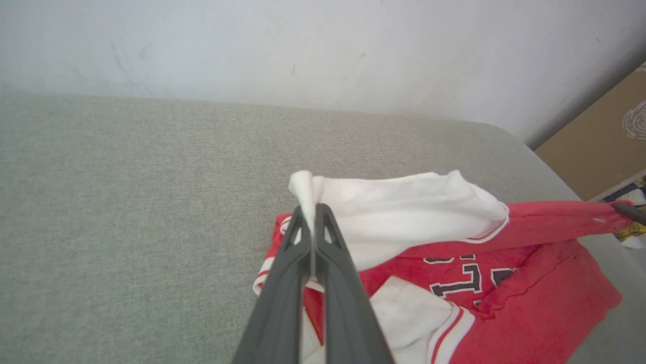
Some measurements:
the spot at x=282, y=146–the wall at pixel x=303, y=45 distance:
23.7 cm
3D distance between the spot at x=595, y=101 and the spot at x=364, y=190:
118.6 cm
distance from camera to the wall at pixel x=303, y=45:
41.5 cm
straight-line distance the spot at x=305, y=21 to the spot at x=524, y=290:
44.4 cm
